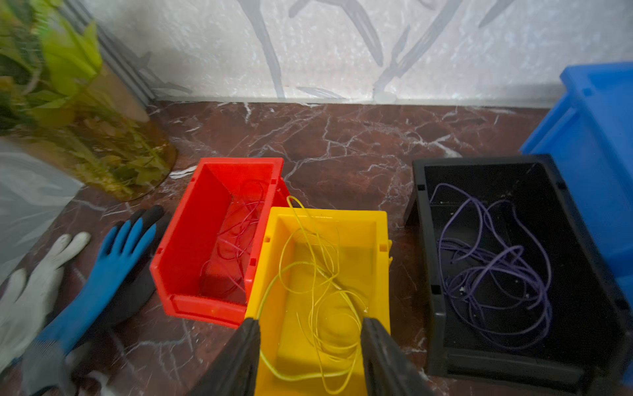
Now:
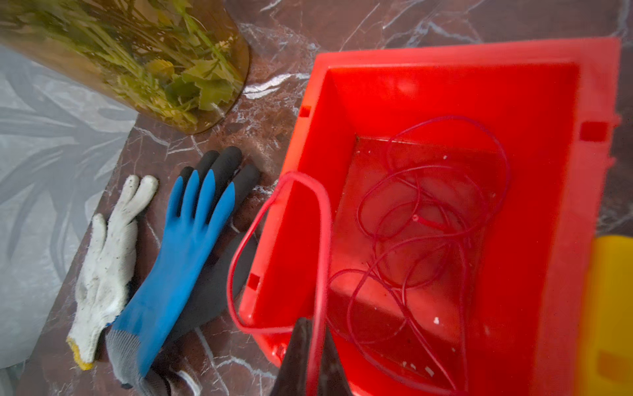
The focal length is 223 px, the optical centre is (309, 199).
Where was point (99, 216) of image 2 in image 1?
[20, 270]
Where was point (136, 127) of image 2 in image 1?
[75, 199]
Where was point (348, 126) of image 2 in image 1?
[223, 189]
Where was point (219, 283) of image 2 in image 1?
[136, 291]
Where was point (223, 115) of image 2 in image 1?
[153, 188]
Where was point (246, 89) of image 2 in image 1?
[171, 173]
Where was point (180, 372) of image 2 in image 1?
[90, 373]
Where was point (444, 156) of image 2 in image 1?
hidden
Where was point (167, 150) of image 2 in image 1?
[103, 214]
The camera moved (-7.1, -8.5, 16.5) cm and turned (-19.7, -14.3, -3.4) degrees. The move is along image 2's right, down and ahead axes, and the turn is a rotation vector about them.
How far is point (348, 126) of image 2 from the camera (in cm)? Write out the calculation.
Match in image 1: (223, 189)
Lens distortion: small
Without the rotation = (223, 189) rotated by (19.7, 14.3, 3.4) degrees = (282, 107)
Parallax in x = 282 - 348 = -66 px
Pixels from centre = 282 - 309 = -27 px
Depth = (focal length × move right - pixels from centre × move ahead) / parallax = (223 × (-7.1) - (-27) × 16.5) / (-66) = (-1583.3 - (-445.5)) / (-66) = -1137.8 / (-66) = 17.2 cm
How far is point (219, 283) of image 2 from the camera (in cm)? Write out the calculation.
Match in image 1: (136, 291)
Lens distortion: small, but non-square pixels can throw off triangulation
Depth ≈ 20.6 cm
